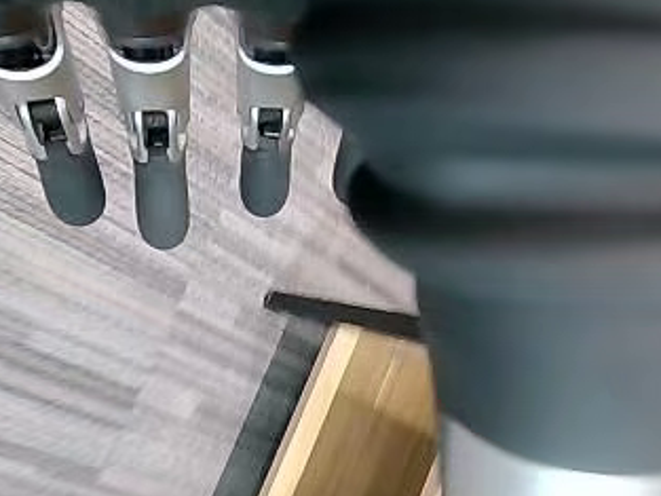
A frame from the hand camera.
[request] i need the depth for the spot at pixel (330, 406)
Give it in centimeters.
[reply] 61.2 centimetres
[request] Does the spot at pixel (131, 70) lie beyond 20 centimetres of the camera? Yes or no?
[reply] no
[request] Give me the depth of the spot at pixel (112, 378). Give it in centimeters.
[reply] 57.6 centimetres
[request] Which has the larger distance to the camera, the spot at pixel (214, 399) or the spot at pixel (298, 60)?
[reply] the spot at pixel (214, 399)
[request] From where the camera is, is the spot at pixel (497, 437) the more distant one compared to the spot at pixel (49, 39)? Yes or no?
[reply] no
